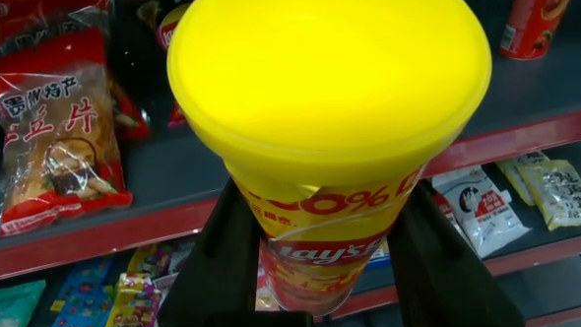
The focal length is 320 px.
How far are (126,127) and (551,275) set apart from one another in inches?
48.54

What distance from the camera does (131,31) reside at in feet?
1.68

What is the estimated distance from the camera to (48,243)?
39.2 centimetres

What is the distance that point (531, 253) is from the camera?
2.291 ft

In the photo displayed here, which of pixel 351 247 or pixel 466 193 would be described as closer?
pixel 351 247

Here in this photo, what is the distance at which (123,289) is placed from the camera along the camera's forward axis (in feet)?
2.44

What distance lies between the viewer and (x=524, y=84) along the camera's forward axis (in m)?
0.44

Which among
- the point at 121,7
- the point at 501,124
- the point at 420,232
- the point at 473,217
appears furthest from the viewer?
the point at 473,217

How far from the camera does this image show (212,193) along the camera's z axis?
0.38 metres

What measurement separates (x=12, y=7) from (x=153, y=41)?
196 millimetres

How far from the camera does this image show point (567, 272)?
3.171 feet

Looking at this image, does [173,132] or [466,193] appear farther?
[466,193]

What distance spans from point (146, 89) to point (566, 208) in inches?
36.67

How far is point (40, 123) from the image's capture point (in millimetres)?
415

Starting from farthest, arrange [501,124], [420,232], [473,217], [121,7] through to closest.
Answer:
[473,217] > [121,7] > [501,124] > [420,232]

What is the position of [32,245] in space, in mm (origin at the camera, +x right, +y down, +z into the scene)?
(-316, 101, 393)

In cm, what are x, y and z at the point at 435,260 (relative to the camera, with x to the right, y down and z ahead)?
(3.6, 2.4, 7.7)

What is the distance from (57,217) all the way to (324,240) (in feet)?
1.46

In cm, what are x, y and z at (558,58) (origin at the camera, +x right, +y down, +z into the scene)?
(39.8, -15.6, 46.9)

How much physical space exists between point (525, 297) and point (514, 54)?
0.81 m

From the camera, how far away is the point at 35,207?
398 millimetres

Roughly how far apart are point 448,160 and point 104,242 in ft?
1.41

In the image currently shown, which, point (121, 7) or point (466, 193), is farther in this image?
point (466, 193)
